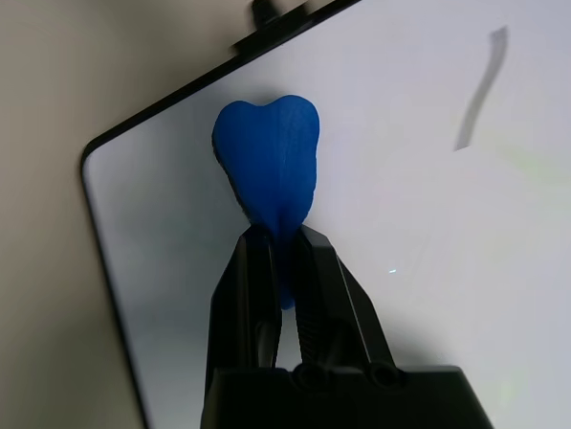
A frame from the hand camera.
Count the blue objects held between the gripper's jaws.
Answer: There is one blue object between the jaws.
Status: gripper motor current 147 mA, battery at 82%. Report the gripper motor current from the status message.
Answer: The gripper motor current is 147 mA.
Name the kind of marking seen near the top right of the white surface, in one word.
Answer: Stroke
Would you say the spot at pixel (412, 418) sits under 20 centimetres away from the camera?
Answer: yep
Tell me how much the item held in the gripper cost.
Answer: I can't tell what it cost from a photo.
